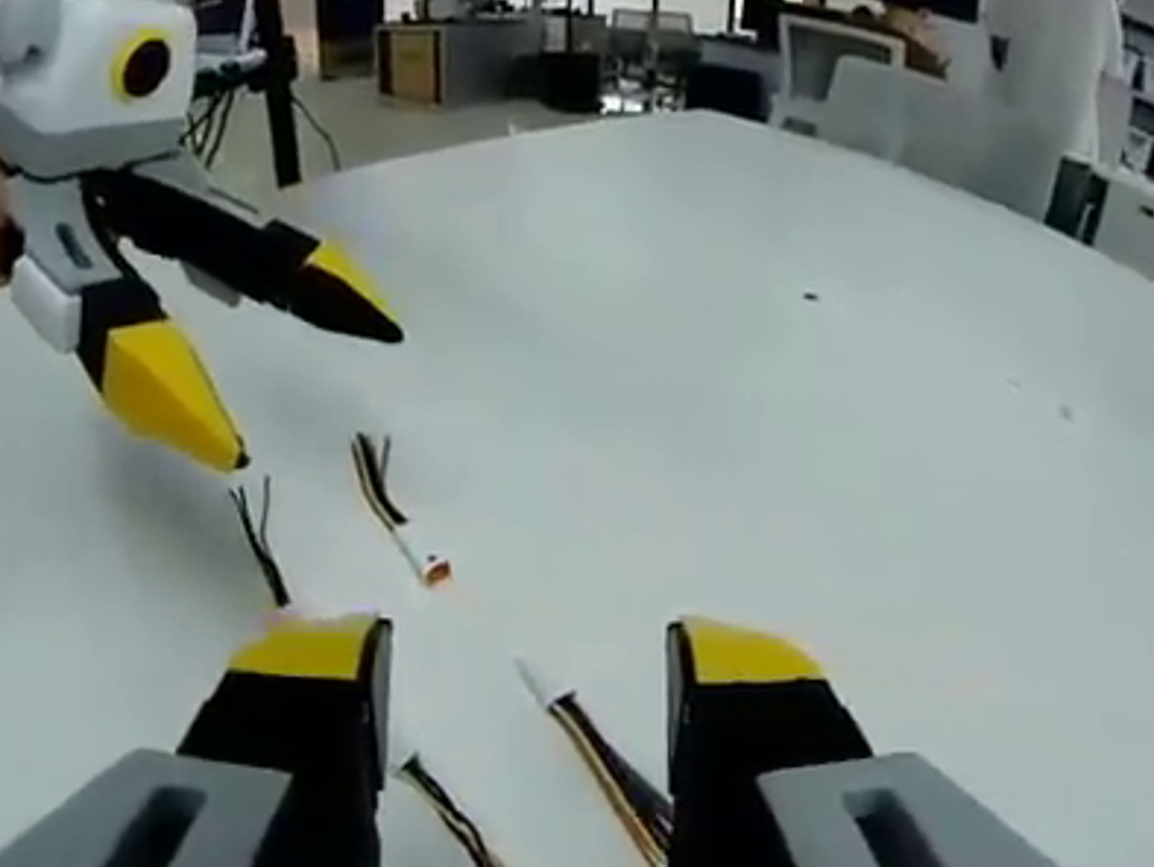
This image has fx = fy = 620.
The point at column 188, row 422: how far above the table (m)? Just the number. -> 0.091
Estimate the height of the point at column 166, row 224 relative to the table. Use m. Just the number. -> 0.120
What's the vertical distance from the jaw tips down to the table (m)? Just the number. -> 0.075
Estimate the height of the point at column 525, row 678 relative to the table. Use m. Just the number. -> 0.000
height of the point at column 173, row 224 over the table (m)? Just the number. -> 0.120
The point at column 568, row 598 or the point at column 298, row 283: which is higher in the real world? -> point at column 298, row 283
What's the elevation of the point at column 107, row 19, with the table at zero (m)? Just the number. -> 0.204
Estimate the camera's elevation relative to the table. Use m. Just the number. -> 0.191
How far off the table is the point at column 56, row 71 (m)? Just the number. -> 0.191
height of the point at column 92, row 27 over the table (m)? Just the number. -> 0.203
